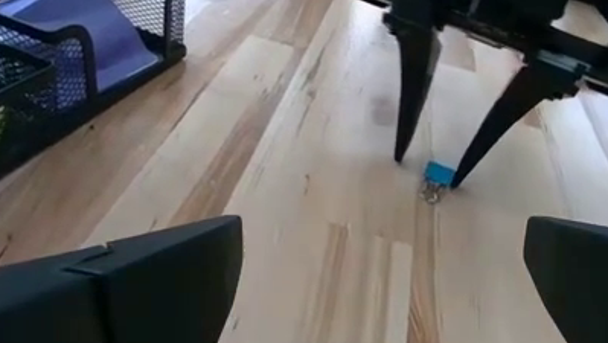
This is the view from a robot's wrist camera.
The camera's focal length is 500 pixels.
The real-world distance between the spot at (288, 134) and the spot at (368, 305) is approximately 119mm.
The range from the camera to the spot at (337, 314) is 201mm.
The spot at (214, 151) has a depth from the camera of 267mm.
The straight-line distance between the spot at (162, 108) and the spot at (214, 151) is 47mm.
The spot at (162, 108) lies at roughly 288mm from the camera.
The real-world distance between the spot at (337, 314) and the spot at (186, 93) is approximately 170mm.
